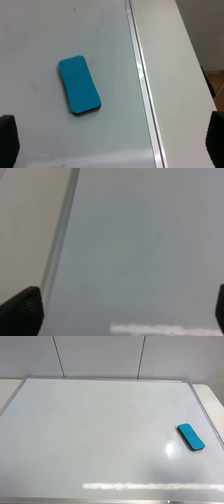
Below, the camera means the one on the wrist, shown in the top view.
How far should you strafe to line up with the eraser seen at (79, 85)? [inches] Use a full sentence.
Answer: With respect to the gripper tips, the lateral displacement of the eraser seen at (79, 85) is 1.8 in to the left.
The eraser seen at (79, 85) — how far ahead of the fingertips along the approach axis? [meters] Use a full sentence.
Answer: Only counting the approach direction, the eraser seen at (79, 85) is forward of the fingertip plane by 0.293 m.
